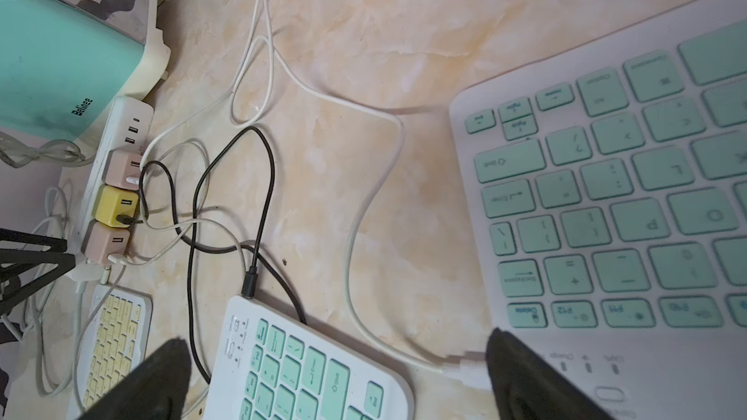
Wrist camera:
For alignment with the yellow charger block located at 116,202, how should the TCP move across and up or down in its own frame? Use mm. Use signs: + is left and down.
(+259, +95)

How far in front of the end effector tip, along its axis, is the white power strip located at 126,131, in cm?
31.6

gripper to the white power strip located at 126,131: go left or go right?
left

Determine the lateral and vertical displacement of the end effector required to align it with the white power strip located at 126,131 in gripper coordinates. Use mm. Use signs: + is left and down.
(+274, +38)

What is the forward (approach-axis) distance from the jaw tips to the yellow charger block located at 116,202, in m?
0.246

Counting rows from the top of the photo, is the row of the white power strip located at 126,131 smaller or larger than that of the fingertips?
smaller

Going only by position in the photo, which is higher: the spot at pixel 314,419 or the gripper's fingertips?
the gripper's fingertips

